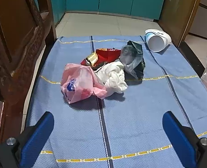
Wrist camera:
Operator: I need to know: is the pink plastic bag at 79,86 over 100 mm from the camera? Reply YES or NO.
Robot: YES
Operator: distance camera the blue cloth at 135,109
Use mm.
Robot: approximately 241 mm
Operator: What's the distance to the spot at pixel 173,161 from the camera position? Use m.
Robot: approximately 0.176 m
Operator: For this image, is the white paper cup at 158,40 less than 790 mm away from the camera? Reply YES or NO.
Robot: YES
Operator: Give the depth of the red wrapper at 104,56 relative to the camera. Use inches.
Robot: approximately 10.9 in
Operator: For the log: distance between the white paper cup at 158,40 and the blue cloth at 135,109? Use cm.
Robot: approximately 22.1 cm
